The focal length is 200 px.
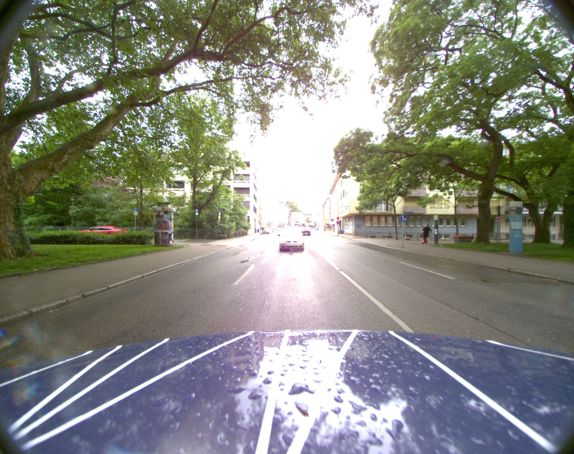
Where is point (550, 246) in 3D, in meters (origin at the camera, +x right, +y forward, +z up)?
(16.55, 12.73, -1.10)

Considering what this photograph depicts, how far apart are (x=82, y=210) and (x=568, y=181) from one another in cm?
4090

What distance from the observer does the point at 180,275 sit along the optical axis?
7.40m

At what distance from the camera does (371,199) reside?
76.9 ft

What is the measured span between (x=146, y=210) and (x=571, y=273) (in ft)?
114

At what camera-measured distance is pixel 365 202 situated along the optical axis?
25104 millimetres

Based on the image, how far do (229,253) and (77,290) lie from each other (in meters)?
7.99

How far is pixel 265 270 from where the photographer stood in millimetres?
7997

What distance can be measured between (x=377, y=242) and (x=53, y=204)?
39414 millimetres

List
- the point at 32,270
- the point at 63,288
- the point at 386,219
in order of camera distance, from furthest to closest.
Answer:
the point at 386,219, the point at 32,270, the point at 63,288

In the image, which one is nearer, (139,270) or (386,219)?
(139,270)

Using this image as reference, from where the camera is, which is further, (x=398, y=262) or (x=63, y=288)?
(x=398, y=262)

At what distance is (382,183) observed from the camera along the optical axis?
70.7ft

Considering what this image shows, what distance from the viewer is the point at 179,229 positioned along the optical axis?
23670mm

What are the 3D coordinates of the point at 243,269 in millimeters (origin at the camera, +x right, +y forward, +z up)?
(-1811, 8187, -1641)

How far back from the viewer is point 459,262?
9.73 m

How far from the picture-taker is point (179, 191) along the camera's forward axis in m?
39.2

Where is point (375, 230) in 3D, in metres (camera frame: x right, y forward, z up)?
(15.13, 34.71, -0.30)

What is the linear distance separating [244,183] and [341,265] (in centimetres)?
4104

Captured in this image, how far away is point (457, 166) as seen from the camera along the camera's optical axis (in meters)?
17.0

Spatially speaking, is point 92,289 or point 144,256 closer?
point 92,289

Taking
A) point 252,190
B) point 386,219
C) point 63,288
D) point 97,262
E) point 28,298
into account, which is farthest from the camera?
point 252,190

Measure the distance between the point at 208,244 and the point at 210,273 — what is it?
39.6 feet
